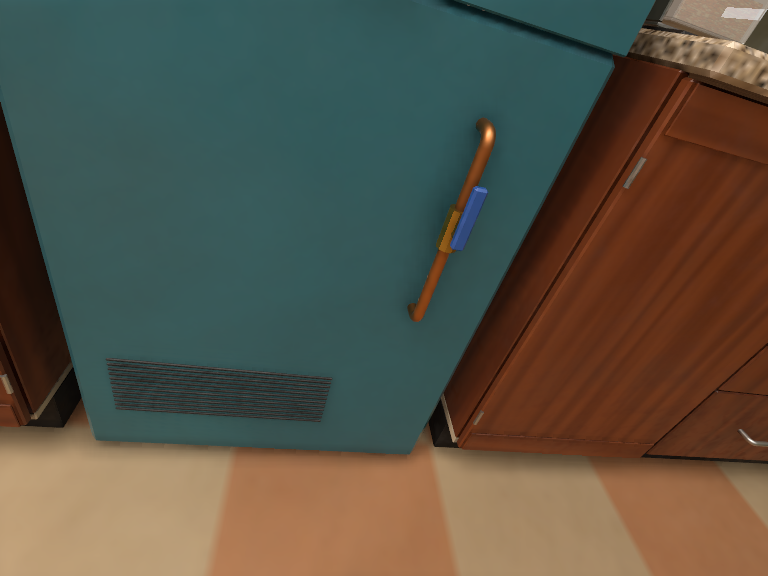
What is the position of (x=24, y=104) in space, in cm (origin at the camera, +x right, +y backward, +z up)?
(-39.1, -43.5, 20.0)

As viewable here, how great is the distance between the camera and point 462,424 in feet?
2.83

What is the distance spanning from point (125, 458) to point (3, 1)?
2.461 ft

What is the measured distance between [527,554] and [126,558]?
76.1 centimetres

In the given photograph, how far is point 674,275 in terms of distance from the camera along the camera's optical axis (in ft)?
2.08

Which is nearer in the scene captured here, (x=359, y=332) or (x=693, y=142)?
(x=693, y=142)

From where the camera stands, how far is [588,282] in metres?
0.62

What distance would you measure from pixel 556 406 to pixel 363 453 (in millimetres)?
441

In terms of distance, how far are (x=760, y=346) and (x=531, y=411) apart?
0.45 m

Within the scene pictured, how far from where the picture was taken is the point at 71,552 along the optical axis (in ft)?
2.15

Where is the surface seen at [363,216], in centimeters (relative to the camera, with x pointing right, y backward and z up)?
(-2.9, -55.9, 10.0)

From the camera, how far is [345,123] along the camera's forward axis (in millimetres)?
482

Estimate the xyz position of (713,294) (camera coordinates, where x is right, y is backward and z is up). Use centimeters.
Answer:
(55.2, -67.0, -1.1)

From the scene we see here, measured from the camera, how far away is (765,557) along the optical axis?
3.231ft

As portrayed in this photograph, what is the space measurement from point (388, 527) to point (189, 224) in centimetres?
69.2

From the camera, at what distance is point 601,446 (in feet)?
3.05

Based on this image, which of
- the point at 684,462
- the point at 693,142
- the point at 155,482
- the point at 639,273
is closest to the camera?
the point at 693,142

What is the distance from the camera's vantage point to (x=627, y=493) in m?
1.03

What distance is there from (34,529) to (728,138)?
3.886 ft

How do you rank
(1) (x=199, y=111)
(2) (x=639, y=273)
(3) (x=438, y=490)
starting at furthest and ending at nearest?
(3) (x=438, y=490) > (2) (x=639, y=273) > (1) (x=199, y=111)

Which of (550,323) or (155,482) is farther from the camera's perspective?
(155,482)

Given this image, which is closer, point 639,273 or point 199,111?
point 199,111

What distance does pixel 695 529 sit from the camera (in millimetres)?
998
